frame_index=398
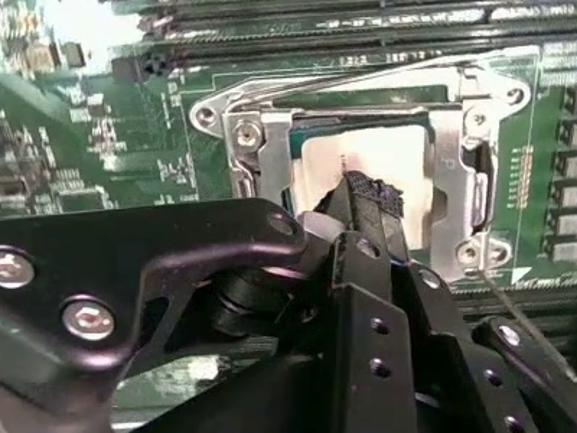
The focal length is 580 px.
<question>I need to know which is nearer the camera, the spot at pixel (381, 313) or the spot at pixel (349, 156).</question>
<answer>The spot at pixel (381, 313)</answer>
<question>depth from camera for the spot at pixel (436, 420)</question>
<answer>8.6 cm</answer>
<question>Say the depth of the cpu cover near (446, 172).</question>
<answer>17.1 cm</answer>
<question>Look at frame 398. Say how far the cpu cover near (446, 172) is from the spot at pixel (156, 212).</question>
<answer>10.3 cm</answer>
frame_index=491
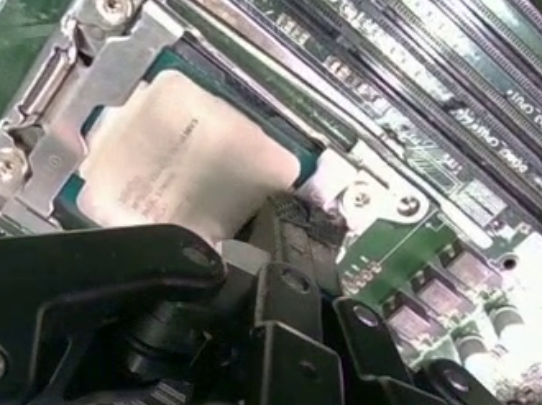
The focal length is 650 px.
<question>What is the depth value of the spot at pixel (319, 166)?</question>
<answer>15.0 cm</answer>
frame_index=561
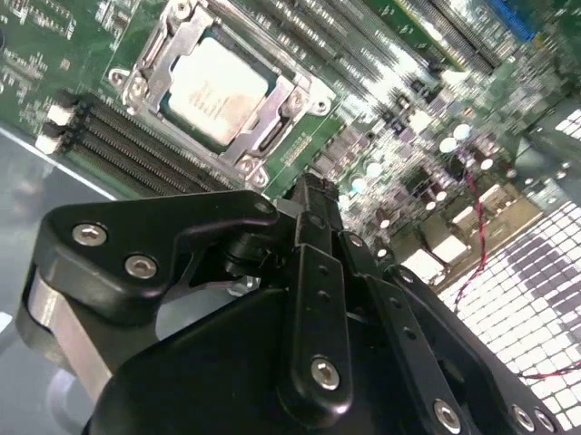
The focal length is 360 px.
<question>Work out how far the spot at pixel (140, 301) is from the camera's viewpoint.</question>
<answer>6.5 cm</answer>
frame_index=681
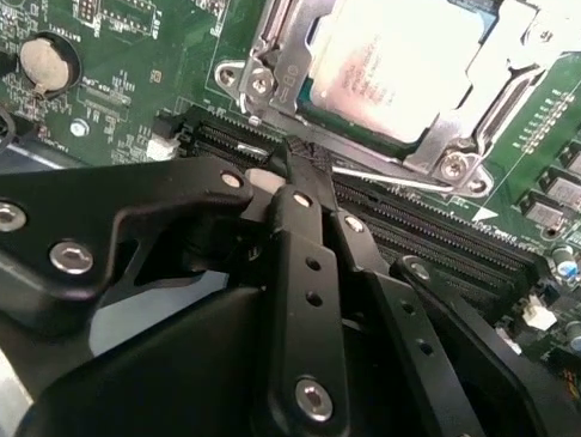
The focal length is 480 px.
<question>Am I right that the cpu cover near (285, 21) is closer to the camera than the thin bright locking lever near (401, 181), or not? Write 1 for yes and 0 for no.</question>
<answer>1</answer>
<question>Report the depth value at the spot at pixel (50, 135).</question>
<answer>19.3 cm</answer>
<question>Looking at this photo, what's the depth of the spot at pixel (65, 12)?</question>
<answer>16.0 cm</answer>
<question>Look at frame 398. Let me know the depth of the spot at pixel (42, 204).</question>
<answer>19.3 cm</answer>
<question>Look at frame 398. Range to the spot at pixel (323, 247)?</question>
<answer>12.4 cm</answer>
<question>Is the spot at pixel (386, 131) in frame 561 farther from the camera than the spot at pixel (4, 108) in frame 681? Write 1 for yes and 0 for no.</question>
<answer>1</answer>
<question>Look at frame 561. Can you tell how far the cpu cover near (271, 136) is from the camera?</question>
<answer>19.8 cm</answer>
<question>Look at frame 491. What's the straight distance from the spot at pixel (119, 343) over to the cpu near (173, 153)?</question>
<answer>5.7 cm</answer>
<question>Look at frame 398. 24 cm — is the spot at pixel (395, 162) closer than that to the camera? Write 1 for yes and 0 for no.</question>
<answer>1</answer>
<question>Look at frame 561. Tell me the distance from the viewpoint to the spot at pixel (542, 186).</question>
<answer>18.5 cm</answer>
